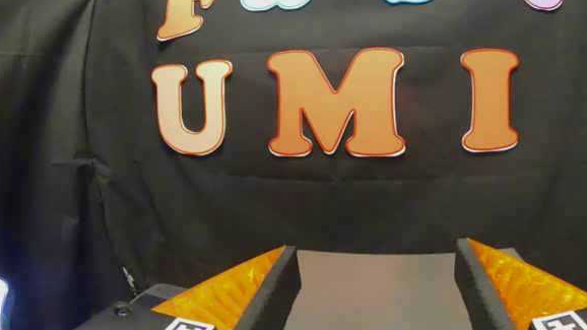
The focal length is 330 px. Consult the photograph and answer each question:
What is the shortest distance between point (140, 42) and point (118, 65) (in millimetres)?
155

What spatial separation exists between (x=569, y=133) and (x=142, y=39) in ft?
5.293

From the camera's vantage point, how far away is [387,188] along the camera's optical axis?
94.2cm

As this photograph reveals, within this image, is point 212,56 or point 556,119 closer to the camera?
point 556,119

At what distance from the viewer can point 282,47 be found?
0.984 m

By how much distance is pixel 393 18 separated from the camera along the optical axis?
33.59 inches

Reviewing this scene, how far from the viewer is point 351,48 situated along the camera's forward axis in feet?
2.974

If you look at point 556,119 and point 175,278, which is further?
point 175,278

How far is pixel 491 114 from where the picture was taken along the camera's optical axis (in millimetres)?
809

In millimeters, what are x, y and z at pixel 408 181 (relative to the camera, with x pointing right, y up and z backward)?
(328, -59, -920)

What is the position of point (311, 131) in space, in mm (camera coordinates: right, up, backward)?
(52, 114, -992)

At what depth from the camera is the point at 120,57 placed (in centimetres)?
122.7

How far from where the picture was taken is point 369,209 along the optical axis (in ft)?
3.181

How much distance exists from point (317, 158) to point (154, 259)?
0.880 m

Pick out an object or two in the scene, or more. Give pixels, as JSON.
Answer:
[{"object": "grey metal washing machine", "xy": [376, 315]}]

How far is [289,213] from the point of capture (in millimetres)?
1048

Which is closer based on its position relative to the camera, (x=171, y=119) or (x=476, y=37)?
(x=476, y=37)

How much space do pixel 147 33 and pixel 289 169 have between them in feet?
2.845
